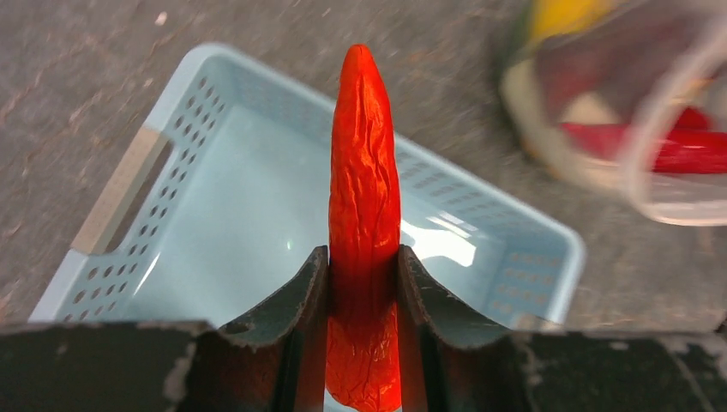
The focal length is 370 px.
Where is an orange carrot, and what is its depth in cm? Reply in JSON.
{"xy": [364, 206], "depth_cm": 11.9}
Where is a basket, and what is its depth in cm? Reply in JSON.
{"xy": [223, 233], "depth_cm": 29.4}
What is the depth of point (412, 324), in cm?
7.9
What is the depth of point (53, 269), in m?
0.272
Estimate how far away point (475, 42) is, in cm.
35.4
